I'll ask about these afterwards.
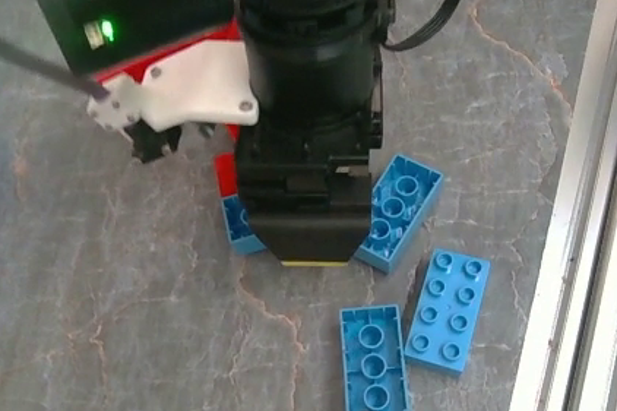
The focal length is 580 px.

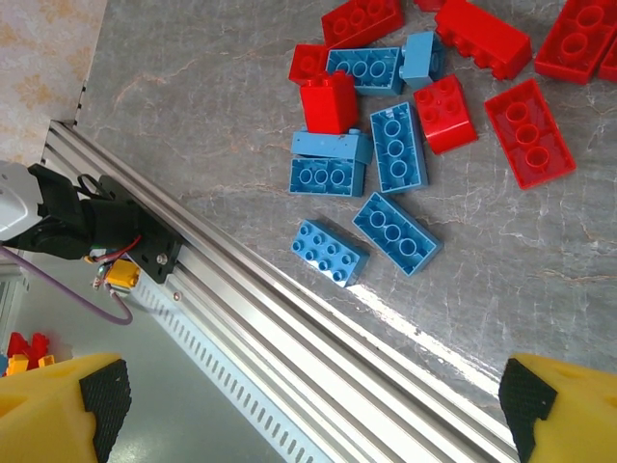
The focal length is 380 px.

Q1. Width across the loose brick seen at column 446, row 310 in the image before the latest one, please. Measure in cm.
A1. approximately 3.2 centimetres

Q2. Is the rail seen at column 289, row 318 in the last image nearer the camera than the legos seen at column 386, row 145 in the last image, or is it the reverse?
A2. the legos

